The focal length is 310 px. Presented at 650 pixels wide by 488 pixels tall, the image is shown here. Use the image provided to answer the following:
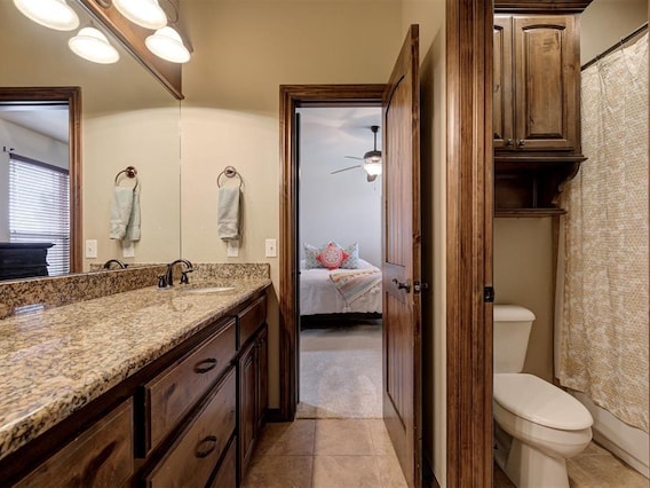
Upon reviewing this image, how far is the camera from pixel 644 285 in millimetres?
1541

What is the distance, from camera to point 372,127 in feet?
14.0

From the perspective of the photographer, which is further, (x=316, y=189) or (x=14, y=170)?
(x=316, y=189)

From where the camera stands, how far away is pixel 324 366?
2.95 m

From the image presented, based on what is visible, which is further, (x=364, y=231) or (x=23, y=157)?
(x=364, y=231)

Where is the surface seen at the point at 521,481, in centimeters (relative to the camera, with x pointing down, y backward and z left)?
(111, -144, -92)

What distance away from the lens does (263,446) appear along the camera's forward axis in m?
1.80

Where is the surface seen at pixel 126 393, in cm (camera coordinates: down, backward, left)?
(31, -65, 42)

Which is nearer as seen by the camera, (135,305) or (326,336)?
(135,305)

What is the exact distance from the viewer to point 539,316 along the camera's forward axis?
2.01m

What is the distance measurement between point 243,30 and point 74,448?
238 centimetres

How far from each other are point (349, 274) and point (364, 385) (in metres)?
1.84

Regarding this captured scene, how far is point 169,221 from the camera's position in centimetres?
204

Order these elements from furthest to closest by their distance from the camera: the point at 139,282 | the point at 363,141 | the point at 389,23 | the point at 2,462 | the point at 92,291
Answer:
the point at 363,141, the point at 389,23, the point at 139,282, the point at 92,291, the point at 2,462

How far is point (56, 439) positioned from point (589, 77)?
2655 mm

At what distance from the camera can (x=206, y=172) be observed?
2109mm

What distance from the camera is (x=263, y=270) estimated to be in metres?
2.09

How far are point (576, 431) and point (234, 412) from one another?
142cm

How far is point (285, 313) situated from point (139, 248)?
0.97 meters

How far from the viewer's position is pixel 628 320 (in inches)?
63.2

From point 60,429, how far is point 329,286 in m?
3.64

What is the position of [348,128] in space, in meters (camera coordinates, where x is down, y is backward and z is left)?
(-1.63, -4.37, -0.33)

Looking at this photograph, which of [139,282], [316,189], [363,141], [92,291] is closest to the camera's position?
[92,291]
